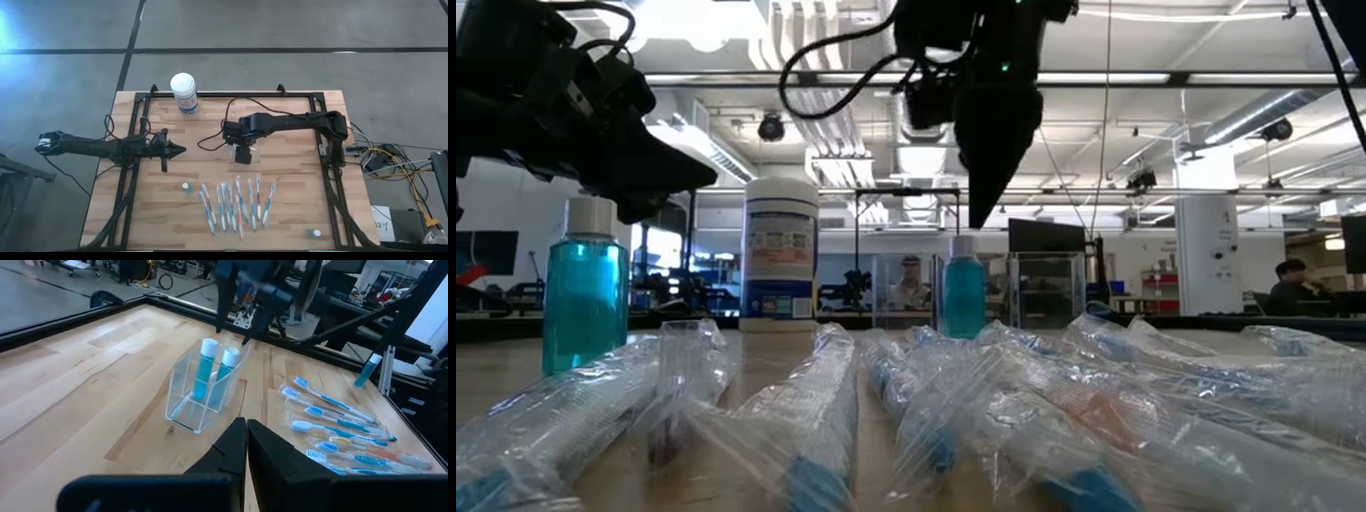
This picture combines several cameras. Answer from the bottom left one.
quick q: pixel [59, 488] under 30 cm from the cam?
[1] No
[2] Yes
2
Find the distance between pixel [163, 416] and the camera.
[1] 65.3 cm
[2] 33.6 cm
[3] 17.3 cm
2
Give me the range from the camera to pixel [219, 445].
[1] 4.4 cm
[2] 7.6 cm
2
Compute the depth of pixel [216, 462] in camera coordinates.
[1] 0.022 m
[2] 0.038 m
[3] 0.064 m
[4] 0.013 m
3
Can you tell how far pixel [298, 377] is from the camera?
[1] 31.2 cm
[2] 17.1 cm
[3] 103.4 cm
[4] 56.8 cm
4
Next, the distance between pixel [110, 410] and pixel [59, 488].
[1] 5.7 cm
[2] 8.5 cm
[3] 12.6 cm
3
